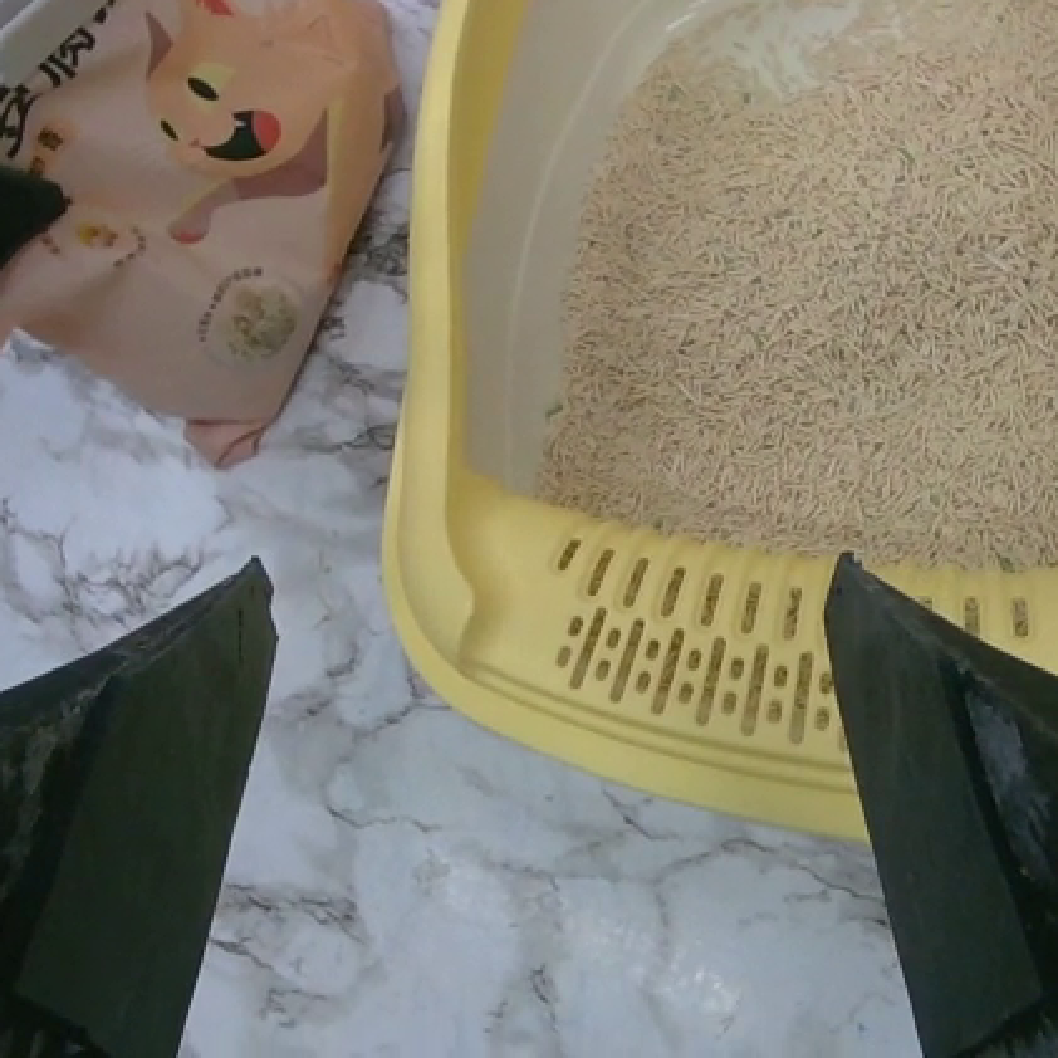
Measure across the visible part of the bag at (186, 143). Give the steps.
Real size ≈ 14.6 cm
Opposite edges: (34, 78), (359, 218)
Size in pixels = √((359 - 34)² + (218 - 78)²) = 354 px
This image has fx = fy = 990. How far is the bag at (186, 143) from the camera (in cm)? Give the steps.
Depth = focal length × real size / size in pixels = 990 × 14.6 / 354 = 40.8 cm
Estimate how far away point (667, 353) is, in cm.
39.2
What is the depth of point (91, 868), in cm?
9.4
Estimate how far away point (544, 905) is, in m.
0.375
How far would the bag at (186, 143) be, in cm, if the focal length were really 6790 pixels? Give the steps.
Depth = focal length × real size / size in pixels = 6790 × 14.6 / 354 = 280.0 cm
